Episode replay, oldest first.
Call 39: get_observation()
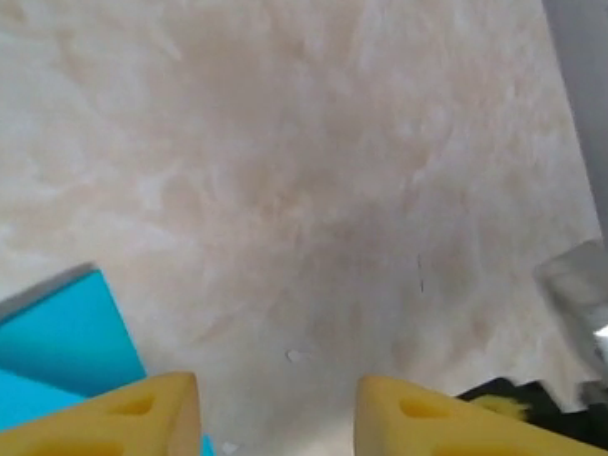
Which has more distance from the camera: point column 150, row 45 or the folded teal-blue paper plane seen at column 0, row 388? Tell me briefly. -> Point column 150, row 45, by depth.
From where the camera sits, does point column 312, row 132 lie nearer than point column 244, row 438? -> No.
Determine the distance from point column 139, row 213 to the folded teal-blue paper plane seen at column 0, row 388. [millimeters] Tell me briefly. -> Roughly 86 millimetres in a straight line.
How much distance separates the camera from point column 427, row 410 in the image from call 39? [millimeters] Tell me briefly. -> 83 millimetres or so.
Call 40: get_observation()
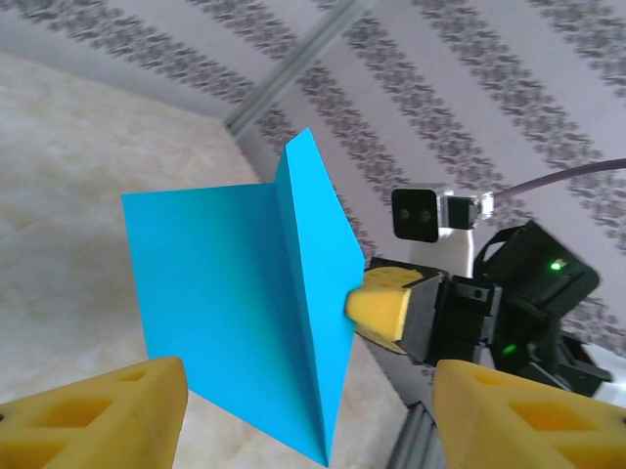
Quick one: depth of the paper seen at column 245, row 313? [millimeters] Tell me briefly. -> Maybe 225 millimetres.
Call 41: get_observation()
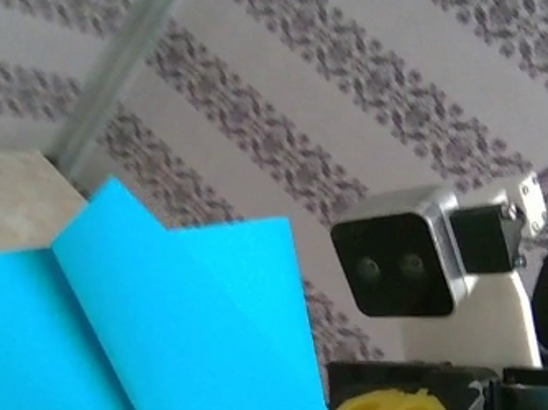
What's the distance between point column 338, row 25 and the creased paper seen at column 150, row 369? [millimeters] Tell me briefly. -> Somewhere around 692 millimetres.
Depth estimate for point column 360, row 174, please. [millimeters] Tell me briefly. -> The camera is 769 millimetres from point column 360, row 174.
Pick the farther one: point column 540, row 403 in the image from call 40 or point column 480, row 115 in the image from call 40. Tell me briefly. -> That's point column 480, row 115 in the image from call 40.
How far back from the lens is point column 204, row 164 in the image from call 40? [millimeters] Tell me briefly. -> Looks like 678 millimetres.
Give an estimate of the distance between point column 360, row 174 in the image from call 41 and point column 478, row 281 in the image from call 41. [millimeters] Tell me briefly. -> My estimate is 548 millimetres.
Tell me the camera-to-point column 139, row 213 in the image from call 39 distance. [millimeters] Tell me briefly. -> Maybe 249 millimetres.
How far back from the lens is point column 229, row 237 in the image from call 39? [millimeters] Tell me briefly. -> Point column 229, row 237 in the image from call 39 sits about 282 millimetres away.
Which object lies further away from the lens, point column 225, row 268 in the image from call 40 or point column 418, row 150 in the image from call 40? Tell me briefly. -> That would be point column 418, row 150 in the image from call 40.
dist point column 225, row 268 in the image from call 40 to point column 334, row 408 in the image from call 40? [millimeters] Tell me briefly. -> Around 110 millimetres, point to point.
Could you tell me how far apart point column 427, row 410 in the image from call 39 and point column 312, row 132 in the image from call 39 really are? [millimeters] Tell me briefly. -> Somewhere around 260 millimetres.
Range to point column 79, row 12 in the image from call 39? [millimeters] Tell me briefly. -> The depth is 239 millimetres.
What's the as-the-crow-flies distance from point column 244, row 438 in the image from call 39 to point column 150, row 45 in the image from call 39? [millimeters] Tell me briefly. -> About 165 millimetres, straight-line.
